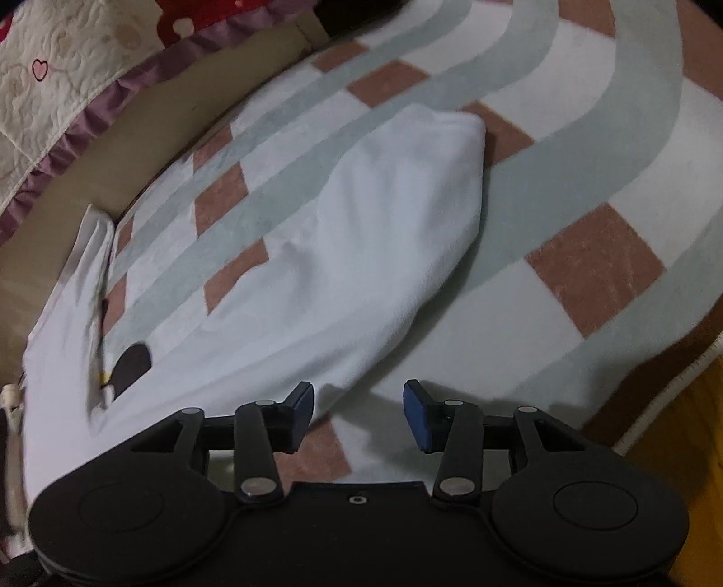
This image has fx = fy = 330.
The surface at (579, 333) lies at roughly 0.14 m from the camera.
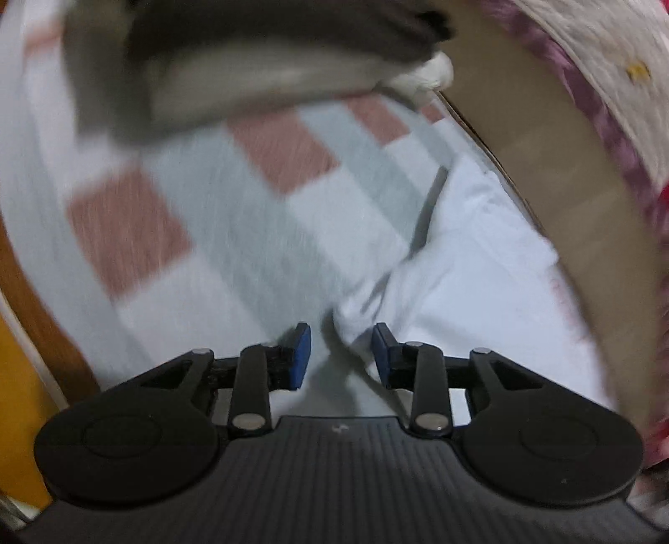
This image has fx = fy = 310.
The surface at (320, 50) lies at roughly 0.18 m from the camera.
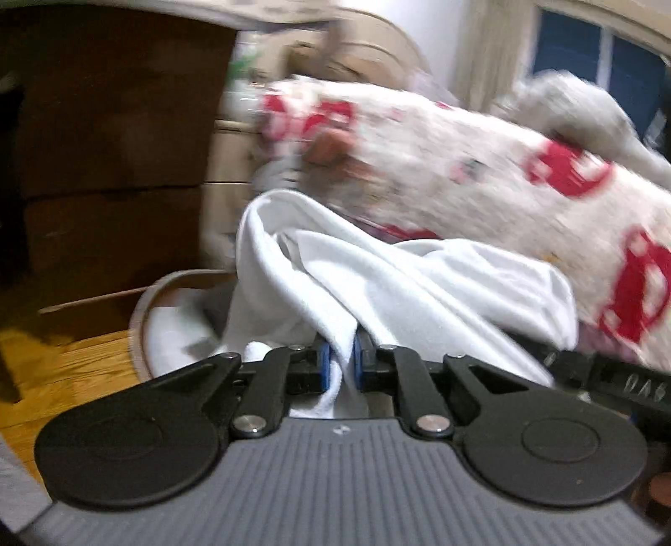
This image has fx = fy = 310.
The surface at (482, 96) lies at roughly 2.10 m from the camera.
